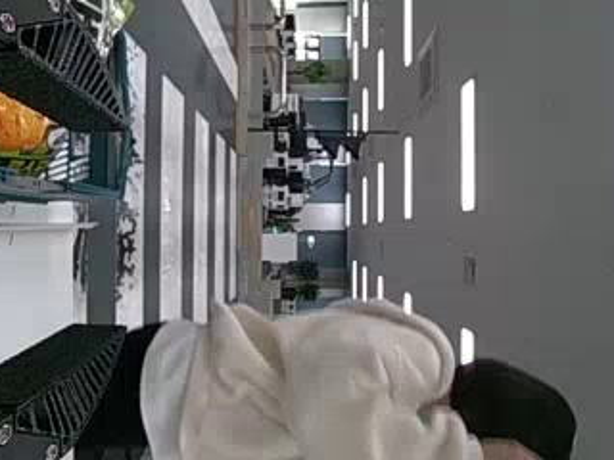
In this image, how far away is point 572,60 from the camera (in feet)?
8.719

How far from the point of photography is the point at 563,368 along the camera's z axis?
2694 millimetres

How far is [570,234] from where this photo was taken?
8.660 feet

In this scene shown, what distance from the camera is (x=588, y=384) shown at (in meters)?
2.475

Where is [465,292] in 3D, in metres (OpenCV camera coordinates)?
(1.561, 0.621, 4.283)

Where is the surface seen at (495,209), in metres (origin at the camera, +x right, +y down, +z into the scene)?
(1.582, -0.171, 3.649)

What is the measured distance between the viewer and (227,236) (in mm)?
5721

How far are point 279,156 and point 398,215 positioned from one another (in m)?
3.286

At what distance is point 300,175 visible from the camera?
10.055 meters

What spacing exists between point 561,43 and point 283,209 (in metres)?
7.337

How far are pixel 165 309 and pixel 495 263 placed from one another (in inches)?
108.50

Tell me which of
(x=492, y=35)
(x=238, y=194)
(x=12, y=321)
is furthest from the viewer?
(x=238, y=194)

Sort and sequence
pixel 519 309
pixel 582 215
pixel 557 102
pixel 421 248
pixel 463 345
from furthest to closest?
pixel 421 248, pixel 463 345, pixel 519 309, pixel 557 102, pixel 582 215

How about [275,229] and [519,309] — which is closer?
[519,309]

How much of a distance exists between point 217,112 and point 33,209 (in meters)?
4.752

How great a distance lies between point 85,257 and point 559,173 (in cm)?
285.4

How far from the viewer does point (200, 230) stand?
14.114 ft

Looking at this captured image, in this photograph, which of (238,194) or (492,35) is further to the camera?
(238,194)

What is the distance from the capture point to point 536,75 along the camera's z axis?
10.000 ft

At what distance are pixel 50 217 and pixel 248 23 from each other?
6642mm

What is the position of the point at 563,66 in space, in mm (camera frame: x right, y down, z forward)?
(1602, -1035, 2741)

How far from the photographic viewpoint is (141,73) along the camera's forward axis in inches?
105.27

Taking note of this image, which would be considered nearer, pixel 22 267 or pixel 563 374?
pixel 22 267
